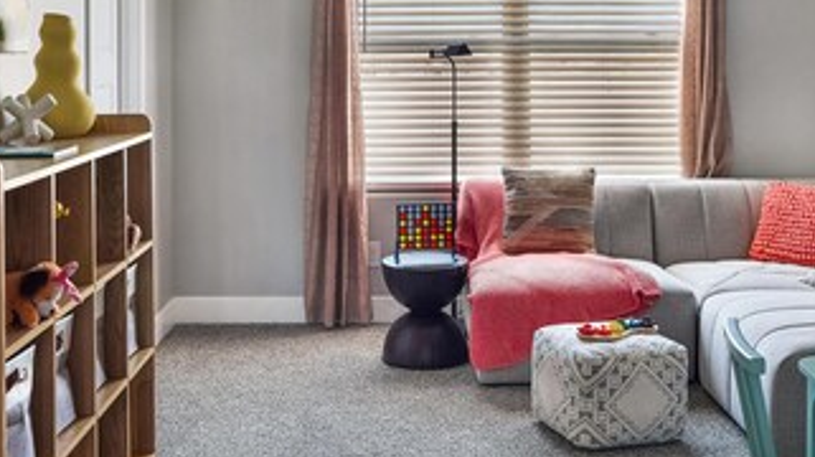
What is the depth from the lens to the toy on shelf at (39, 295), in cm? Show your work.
Opposite edges: (5, 296), (81, 297)
True span across the line of sight ≈ 18.2 cm
Apparent span = √((81 - 5)² + (297 - 296)²) = 76 px
Focal length ≈ 1160 px
Depth = focal length · true span / apparent span = 1160 · 18.2 / 76 = 277.8 cm
